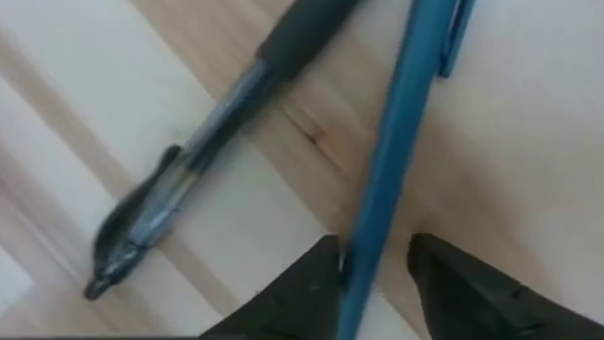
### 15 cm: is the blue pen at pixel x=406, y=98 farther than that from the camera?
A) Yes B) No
B

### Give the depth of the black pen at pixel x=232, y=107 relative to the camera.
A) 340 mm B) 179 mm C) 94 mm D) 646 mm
C

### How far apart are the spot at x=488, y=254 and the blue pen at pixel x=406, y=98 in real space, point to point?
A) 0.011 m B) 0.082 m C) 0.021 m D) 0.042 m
D

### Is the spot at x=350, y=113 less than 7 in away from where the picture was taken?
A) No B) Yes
B

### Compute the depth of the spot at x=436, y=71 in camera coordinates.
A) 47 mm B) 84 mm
B

